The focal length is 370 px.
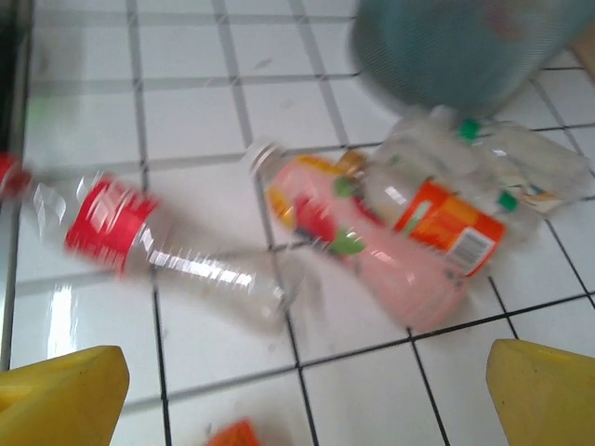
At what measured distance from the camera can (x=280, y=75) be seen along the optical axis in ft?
1.356

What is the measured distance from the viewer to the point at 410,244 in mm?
279

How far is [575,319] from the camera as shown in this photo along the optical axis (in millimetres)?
347

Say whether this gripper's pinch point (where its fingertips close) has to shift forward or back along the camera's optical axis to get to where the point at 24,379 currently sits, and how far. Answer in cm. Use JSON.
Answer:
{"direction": "back", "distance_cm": 2.1}

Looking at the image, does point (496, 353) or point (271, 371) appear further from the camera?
point (271, 371)

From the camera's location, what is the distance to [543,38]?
30.4cm

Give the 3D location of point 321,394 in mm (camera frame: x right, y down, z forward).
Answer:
(18, 128, 279)

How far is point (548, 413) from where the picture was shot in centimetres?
7.1

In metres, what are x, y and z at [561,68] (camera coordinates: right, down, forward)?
(0.376, -0.225, 0.516)

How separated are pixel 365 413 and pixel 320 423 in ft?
0.120

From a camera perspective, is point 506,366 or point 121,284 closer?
point 506,366

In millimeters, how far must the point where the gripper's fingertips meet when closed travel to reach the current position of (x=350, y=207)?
196

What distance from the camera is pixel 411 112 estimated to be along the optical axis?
357 millimetres

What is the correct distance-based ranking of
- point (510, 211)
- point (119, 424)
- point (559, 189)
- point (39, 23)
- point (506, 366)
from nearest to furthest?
point (506, 366) → point (119, 424) → point (510, 211) → point (559, 189) → point (39, 23)

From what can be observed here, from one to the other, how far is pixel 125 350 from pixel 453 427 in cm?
25.9

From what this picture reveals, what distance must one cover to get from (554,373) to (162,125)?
14.28 inches

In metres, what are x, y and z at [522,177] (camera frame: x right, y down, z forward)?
(0.222, -0.048, 0.358)

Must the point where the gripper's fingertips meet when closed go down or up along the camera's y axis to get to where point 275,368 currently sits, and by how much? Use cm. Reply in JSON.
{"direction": "down", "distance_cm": 7.4}

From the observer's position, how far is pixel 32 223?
295mm

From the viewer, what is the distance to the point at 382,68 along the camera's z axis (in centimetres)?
39.0

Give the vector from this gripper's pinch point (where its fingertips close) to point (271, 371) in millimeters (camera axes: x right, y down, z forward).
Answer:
(-22, 76, 187)

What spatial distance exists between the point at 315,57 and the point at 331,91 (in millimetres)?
55

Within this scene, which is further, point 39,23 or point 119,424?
point 39,23

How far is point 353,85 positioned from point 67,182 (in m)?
0.314

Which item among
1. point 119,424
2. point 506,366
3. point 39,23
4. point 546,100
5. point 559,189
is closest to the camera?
point 506,366

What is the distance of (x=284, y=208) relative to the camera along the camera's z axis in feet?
0.966

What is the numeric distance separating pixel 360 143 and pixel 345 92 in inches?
2.84
